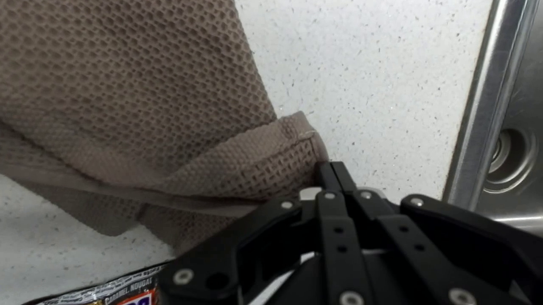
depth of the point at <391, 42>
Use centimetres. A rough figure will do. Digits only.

24

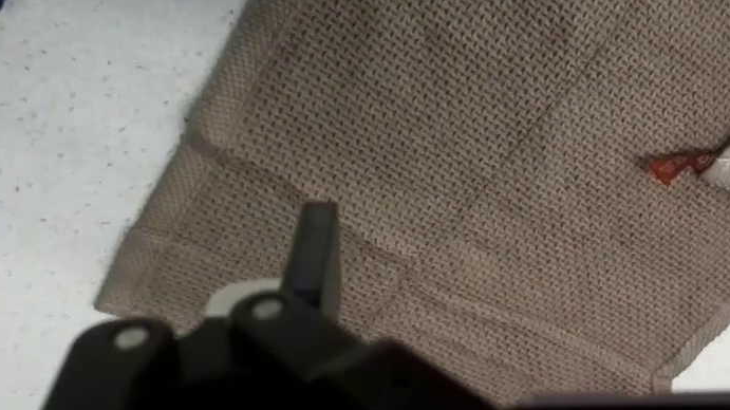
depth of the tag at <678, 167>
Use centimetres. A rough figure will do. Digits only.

40

